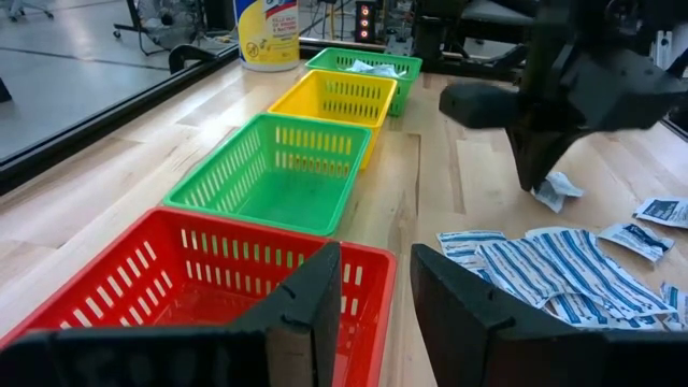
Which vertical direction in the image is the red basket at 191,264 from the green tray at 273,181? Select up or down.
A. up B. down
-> B
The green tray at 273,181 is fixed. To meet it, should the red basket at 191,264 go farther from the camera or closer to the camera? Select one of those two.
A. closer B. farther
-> B
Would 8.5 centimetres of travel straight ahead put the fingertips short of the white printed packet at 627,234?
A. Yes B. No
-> A
